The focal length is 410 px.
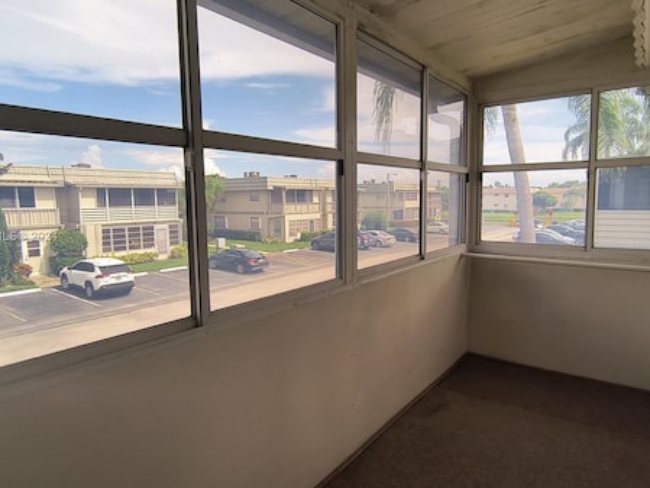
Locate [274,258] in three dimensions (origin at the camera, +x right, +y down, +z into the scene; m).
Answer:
(-0.22, 0.06, 1.86)

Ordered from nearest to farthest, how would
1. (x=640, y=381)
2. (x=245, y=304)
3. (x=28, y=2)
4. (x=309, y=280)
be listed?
(x=28, y=2) → (x=245, y=304) → (x=309, y=280) → (x=640, y=381)

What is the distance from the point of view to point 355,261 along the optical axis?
229 cm

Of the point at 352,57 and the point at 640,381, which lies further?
the point at 640,381

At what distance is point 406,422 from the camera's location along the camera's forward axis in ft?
8.97

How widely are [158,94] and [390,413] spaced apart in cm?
228

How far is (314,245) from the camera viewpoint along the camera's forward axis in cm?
208

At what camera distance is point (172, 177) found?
144 centimetres

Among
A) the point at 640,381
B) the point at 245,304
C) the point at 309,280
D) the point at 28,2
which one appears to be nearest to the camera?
the point at 28,2

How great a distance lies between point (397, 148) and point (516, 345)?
2148 millimetres

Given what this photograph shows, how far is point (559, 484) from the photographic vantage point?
2.13 m

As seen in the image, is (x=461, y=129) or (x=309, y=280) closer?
(x=309, y=280)

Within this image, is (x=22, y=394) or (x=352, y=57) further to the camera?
(x=352, y=57)

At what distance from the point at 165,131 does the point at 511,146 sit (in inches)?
119

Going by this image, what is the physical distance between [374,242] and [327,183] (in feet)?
1.88

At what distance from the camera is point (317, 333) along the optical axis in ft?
6.73

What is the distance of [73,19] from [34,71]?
0.20 metres

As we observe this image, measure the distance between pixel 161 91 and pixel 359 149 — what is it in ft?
3.80

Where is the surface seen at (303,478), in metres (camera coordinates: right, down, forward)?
(-0.10, 1.14, 2.04)

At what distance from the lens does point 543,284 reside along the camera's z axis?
3.41 meters

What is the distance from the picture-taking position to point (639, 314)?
305 centimetres

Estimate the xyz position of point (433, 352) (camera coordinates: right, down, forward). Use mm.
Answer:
(854, 848, 3224)

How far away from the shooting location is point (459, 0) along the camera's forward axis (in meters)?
2.18
